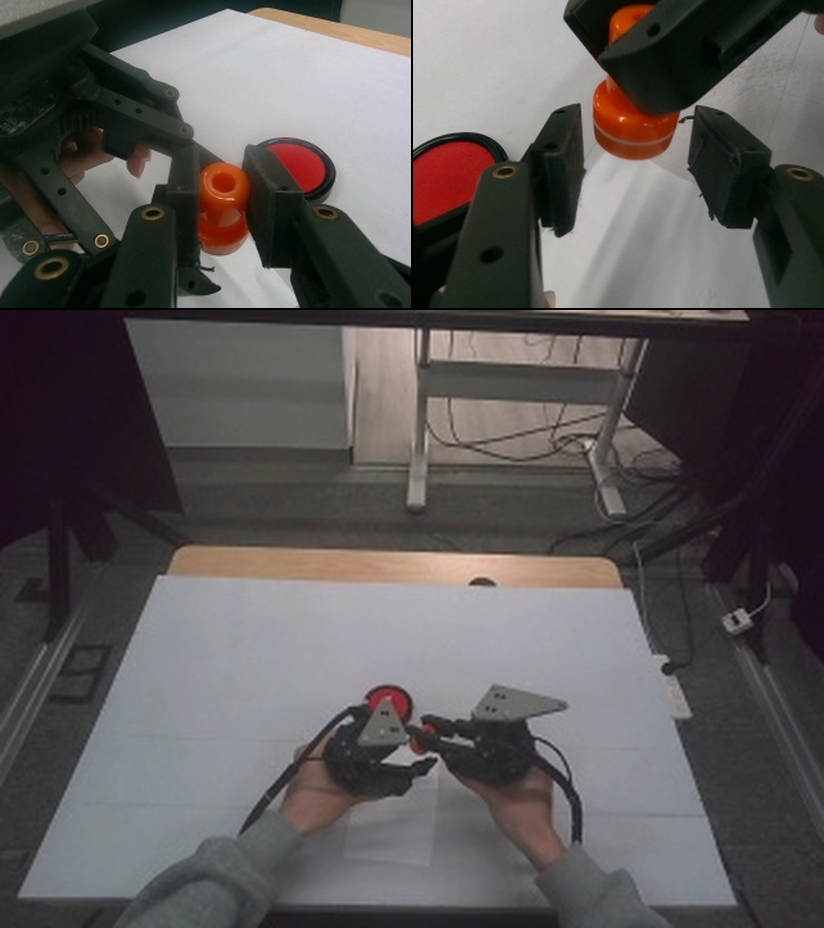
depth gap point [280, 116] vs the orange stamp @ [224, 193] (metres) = 0.199
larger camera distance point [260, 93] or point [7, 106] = point [260, 93]
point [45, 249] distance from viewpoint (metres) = 0.094
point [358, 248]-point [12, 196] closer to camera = point [358, 248]
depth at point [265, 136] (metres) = 0.267
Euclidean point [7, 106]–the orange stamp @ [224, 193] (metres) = 0.085
